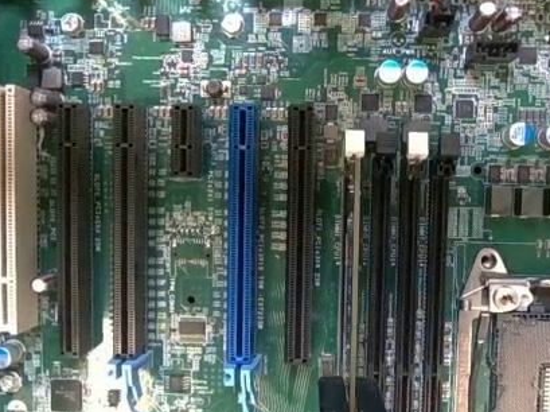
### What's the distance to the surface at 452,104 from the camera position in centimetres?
18.6cm.

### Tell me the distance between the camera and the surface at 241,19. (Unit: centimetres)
19.2cm.

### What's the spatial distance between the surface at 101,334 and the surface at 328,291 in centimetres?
8.6cm.

